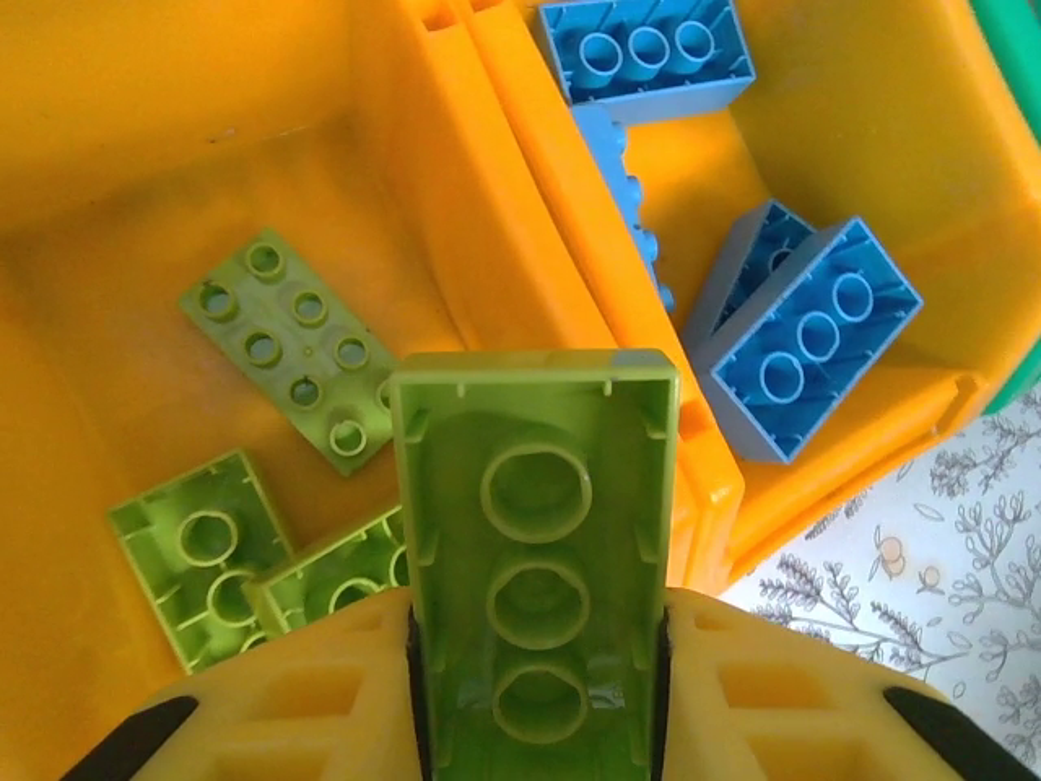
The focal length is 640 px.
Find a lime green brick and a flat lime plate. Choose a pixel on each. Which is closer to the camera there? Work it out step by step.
Lime green brick: at (534, 488), depth ≈ 8.2 cm
Flat lime plate: at (296, 345), depth ≈ 16.6 cm
Depths: 8.2 < 16.6
Answer: lime green brick
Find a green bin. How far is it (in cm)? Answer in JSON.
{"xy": [1017, 41], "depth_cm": 14.9}
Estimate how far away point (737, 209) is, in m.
0.214
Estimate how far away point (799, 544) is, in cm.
21.4
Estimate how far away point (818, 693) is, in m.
0.065
